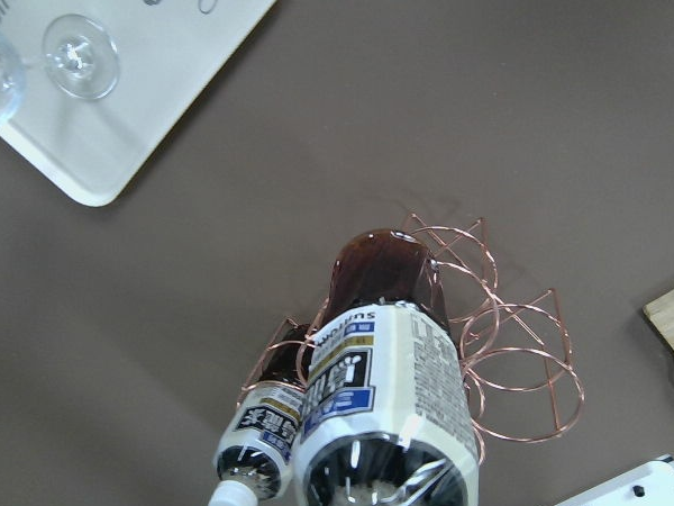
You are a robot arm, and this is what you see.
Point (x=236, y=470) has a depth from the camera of 0.38 m.
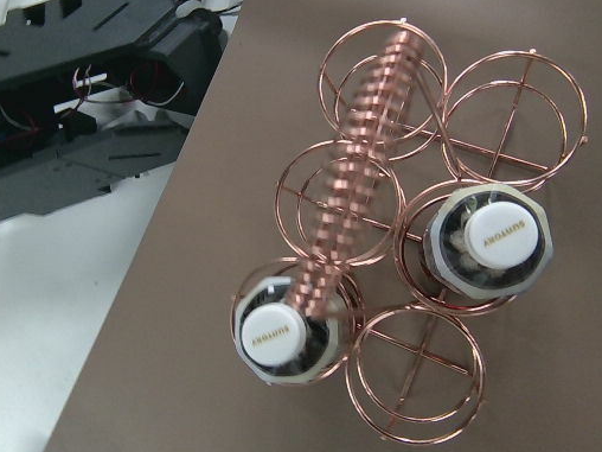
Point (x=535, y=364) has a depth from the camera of 0.43 m.
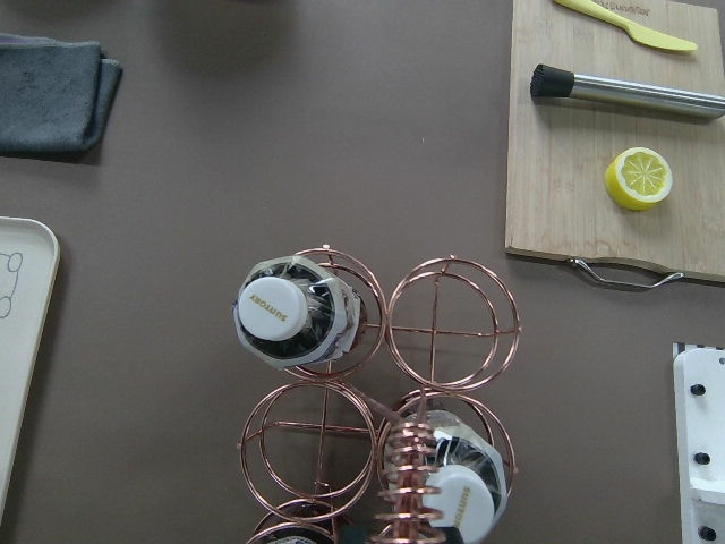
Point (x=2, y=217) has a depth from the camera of 0.47 m.
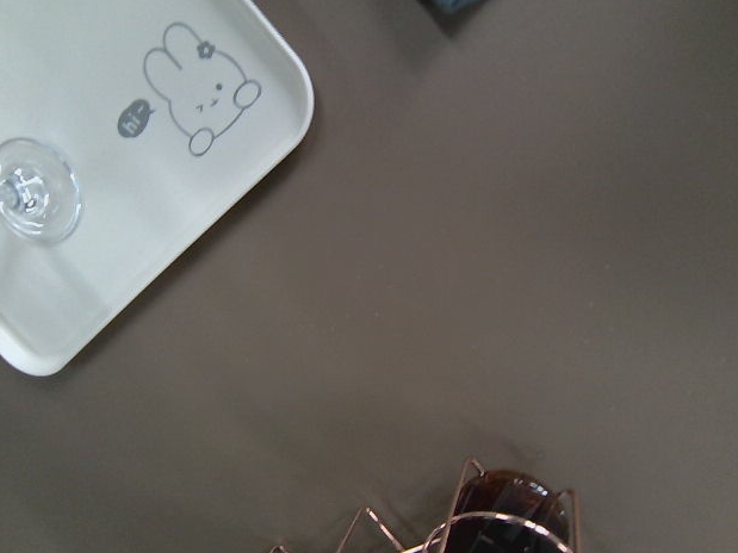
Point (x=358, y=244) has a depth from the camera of 0.33 m.
